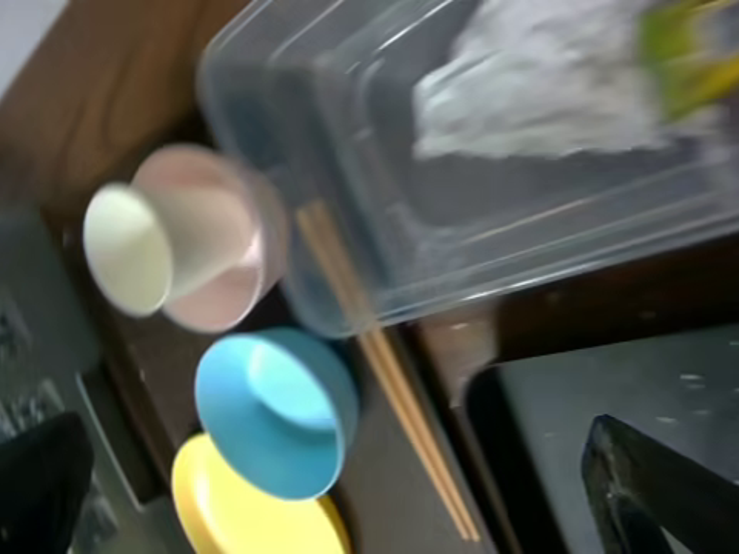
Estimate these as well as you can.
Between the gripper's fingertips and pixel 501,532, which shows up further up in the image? the gripper's fingertips
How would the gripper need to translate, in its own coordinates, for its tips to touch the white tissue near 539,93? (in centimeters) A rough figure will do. right 9cm, up 5cm, forward 16cm
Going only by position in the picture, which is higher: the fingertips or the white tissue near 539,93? the white tissue near 539,93
